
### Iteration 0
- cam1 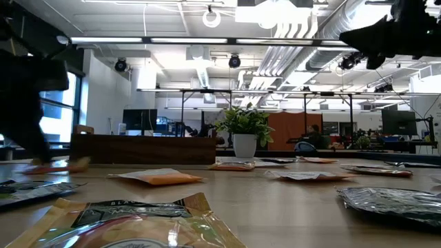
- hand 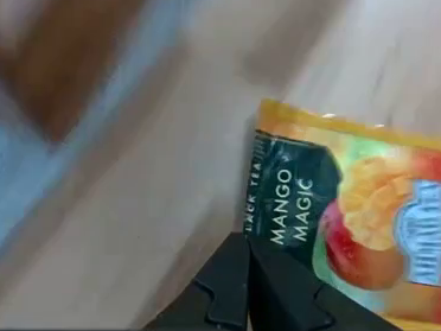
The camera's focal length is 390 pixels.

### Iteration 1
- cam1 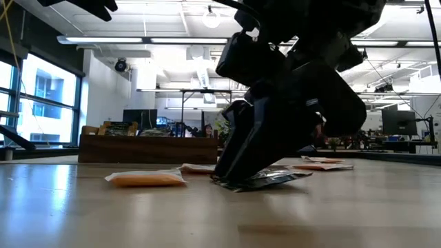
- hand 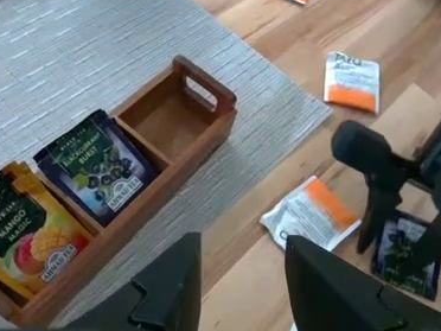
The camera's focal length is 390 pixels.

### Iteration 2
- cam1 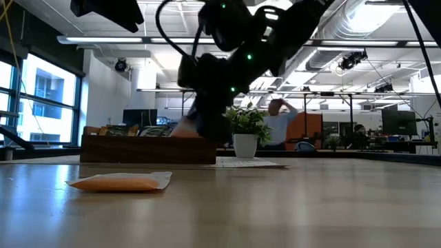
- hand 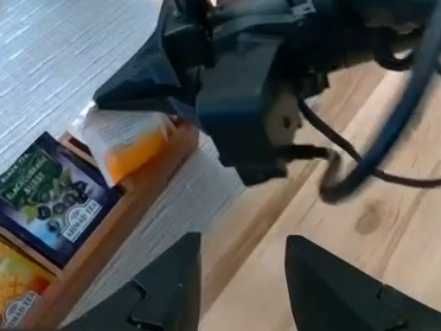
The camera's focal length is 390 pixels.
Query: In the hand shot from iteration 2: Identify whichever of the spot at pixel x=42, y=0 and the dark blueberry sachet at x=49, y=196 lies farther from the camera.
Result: the spot at pixel x=42, y=0
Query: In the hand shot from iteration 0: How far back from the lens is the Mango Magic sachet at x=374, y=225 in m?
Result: about 0.127 m
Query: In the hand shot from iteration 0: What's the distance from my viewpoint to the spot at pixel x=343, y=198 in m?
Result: about 0.127 m
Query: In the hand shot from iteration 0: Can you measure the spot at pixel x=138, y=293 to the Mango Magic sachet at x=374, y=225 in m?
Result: about 0.079 m
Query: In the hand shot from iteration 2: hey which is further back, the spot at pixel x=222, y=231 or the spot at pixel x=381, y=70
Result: the spot at pixel x=381, y=70
